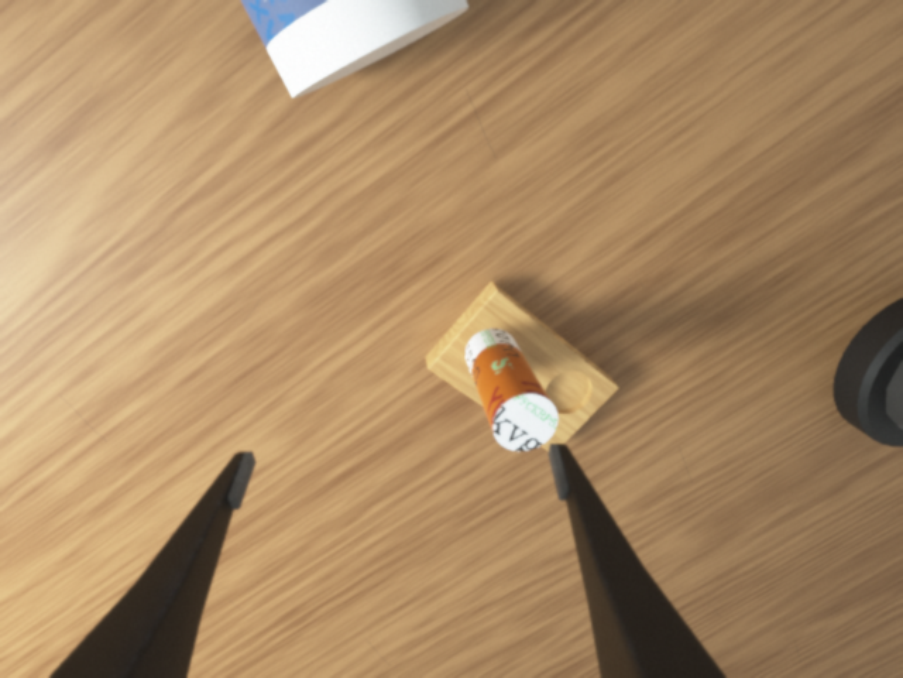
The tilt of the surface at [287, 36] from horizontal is 47 degrees.
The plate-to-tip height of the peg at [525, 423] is 6 cm.
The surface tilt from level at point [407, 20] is 18 degrees.
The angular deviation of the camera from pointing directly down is 25 degrees.
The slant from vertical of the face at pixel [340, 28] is 75 degrees.
